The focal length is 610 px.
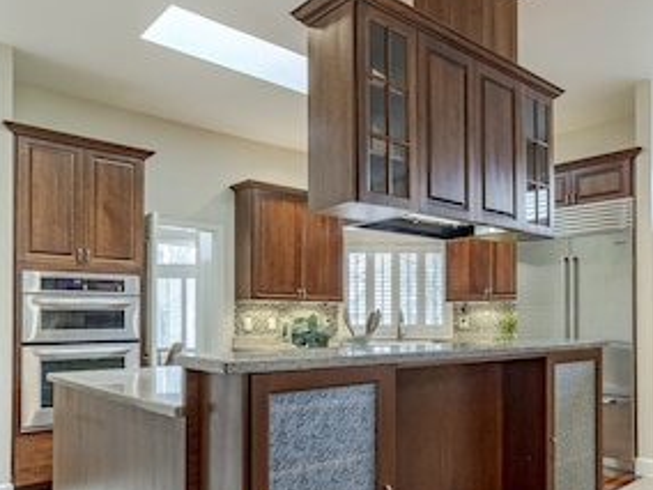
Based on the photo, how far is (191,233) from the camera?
5794mm

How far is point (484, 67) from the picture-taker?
10.2 feet

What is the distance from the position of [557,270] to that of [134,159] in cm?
344

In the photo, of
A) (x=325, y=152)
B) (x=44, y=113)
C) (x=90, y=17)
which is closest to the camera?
(x=325, y=152)

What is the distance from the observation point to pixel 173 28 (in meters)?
4.40

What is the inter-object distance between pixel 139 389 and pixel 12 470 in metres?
2.36

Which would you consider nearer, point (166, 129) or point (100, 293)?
point (100, 293)

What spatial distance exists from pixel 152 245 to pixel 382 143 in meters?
3.07

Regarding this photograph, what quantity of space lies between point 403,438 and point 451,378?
40cm

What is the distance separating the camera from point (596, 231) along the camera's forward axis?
184 inches

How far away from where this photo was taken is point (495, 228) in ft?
10.7

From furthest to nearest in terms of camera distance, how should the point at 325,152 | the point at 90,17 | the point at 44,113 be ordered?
the point at 44,113 → the point at 90,17 → the point at 325,152

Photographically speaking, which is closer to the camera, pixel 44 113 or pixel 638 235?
pixel 638 235

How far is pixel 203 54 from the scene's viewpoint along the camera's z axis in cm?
457

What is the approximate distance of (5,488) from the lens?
410cm

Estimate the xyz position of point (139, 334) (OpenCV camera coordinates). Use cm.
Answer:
(-135, 70, 479)

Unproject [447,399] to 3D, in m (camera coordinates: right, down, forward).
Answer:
(0.58, 0.73, 2.77)

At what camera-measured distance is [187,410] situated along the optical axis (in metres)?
1.94

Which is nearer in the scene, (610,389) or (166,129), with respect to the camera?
(610,389)

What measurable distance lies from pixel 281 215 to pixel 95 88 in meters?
1.80

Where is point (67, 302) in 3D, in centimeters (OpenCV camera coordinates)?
(-171, 43, 448)

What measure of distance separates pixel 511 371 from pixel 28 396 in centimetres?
318

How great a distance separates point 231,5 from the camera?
3.88 metres
